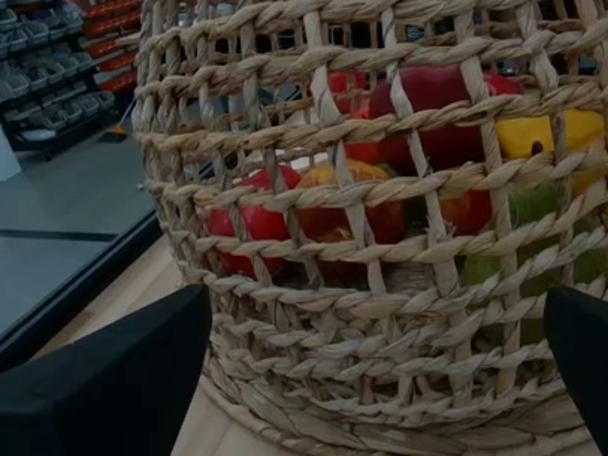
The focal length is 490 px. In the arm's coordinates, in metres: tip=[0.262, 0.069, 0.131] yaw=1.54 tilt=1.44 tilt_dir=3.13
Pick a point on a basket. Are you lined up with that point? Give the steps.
Basket: at (517, 201)
Going straight down, the gripper lands: below the image
Error right in the image ≈ 0.053 m
Error up in the image ≈ 0.080 m
Image right, in the arm's axes = (cos(yaw), sin(yaw)) = (cos(1.54), sin(1.54)) = (0.031, 1.000)
Image up, in the arm's axes = (-sin(yaw), cos(yaw)) = (-1.000, 0.031)
Move = error right × image right + error up × image up = 0.053 × (0.031, 1.000) + 0.080 × (-1.000, 0.031) = (-0.078, 0.055) m
New position = tip + move = (0.262, 0.069) + (-0.078, 0.055) = (0.184, 0.124) m
Length of the move = √((-0.078)² + 0.055²) = 0.095 m
Lined up (within 0.02 m)? 0.095 ≥ 0.02, so no
